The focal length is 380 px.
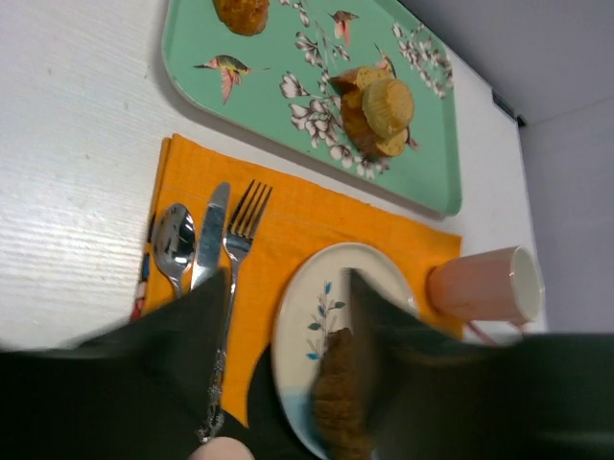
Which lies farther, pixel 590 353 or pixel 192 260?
pixel 192 260

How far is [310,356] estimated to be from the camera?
1.099 feet

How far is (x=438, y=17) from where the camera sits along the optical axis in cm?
64.7

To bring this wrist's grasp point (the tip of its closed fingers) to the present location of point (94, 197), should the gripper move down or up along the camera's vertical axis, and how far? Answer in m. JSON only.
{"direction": "up", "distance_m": 0.041}

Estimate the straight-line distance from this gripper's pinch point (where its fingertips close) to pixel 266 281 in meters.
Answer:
0.18

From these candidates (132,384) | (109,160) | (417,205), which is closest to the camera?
(132,384)

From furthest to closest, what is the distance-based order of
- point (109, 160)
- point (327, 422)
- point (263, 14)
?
point (263, 14) → point (327, 422) → point (109, 160)

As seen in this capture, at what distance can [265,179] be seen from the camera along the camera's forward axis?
34.6 cm

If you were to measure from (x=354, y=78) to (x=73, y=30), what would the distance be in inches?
10.86

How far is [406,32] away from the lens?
22.77 inches

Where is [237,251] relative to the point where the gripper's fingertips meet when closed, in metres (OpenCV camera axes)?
(-0.047, -0.002, 0.167)

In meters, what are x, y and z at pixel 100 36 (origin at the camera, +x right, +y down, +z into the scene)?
(-0.151, -0.149, 0.281)

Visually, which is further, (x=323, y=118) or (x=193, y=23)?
(x=323, y=118)

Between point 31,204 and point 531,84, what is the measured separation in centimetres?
88.5

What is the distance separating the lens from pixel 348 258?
0.39m

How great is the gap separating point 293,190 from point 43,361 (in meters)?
0.33

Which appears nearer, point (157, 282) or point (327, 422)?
point (157, 282)

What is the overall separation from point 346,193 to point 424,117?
234 millimetres

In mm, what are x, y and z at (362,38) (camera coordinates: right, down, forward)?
(83, -259, 497)

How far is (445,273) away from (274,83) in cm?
30.0

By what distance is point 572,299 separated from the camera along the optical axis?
73.8 cm

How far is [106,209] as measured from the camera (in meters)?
0.26

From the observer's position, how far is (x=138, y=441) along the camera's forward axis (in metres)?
0.07

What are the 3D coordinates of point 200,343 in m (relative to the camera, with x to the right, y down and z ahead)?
(-0.025, 0.028, 0.097)

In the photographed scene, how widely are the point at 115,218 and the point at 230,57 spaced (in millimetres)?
190

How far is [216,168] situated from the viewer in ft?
1.04

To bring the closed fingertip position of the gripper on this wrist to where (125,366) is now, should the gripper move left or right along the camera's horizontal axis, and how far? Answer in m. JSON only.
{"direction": "left", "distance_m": 0.021}
